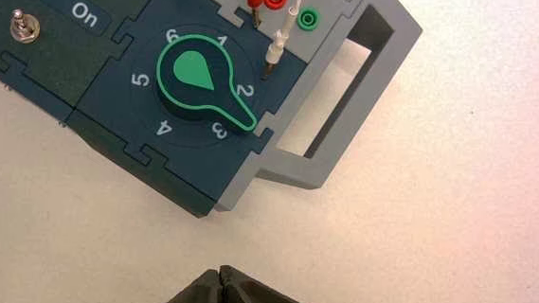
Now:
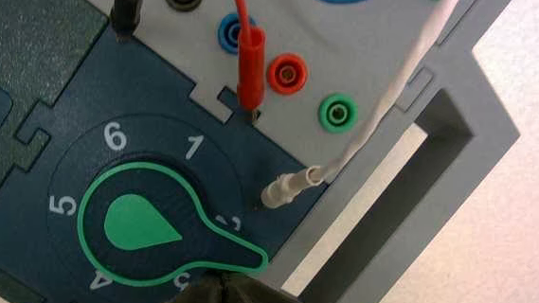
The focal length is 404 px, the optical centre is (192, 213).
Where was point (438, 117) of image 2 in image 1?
[372, 30]
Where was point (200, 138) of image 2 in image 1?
[225, 37]
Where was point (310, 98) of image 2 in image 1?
[290, 10]
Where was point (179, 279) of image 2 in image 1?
[216, 127]
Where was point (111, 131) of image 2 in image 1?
[170, 34]
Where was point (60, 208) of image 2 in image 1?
[138, 82]
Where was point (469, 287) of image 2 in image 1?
[430, 192]
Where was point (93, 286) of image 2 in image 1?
[159, 132]
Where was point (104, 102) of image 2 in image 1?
[167, 17]
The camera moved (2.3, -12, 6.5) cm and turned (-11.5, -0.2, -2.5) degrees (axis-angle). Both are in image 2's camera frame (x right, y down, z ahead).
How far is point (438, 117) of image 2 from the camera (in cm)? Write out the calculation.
Same point in image 1: (372, 30)
Lens distortion: small
Corrected for the turn = (372, 30) rotated by (11.5, 0.2, 2.5) degrees = (406, -70)
Disparity in y = -70 − 117 = -187 px
Pixels from centre = -70 − 213 = -283 px
Depth = (focal length × move down − pixels from centre × move ahead) / disparity = (404 × (-12) − (-283) × 6.5) / (-187) = (-4848 − (-1839.5)) / (-187) = -3008.5 / (-187) = 16.1 cm
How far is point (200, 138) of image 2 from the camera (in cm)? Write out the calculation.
Same point in image 1: (225, 37)
Lens distortion: small
Corrected for the turn = (225, 37) rotated by (11.5, 0.2, 2.5) degrees = (241, -68)
Disparity in y = -68 − 138 = -206 px
Pixels from centre = -68 − 213 = -281 px
Depth = (focal length × move down − pixels from centre × move ahead) / disparity = (404 × (-12) − (-281) × 6.5) / (-206) = (-4848 − (-1826.5)) / (-206) = -3021.5 / (-206) = 14.7 cm
